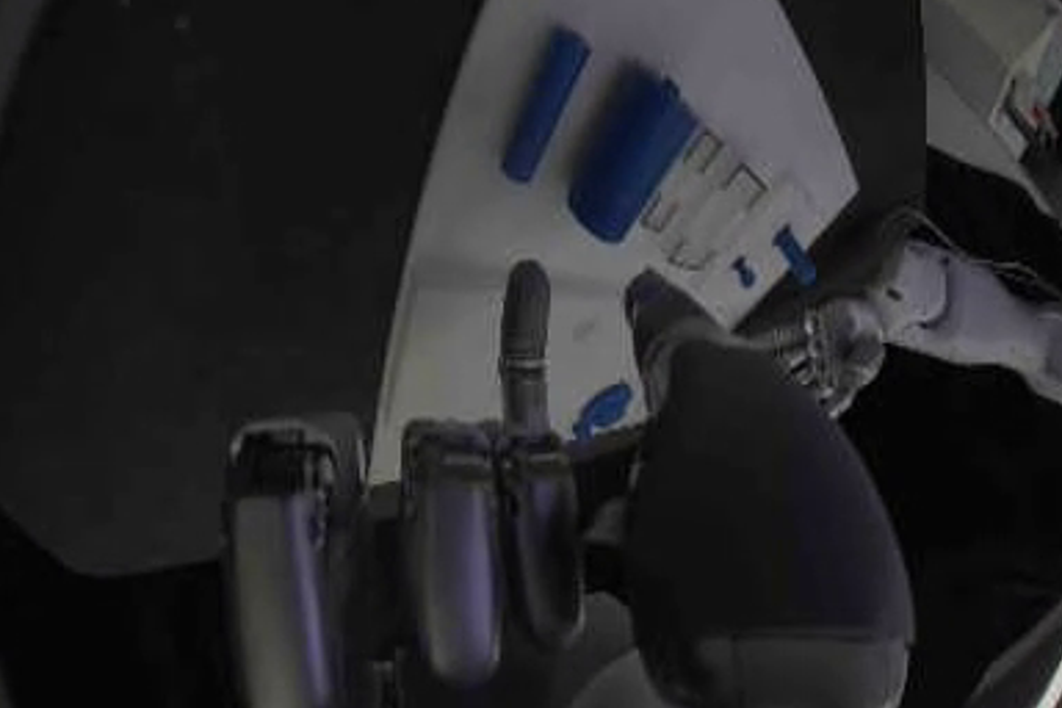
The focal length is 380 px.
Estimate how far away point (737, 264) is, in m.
0.291
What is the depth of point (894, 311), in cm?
39.0
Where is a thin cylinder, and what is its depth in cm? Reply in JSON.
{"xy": [540, 103], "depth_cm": 12.2}
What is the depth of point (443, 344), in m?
0.187
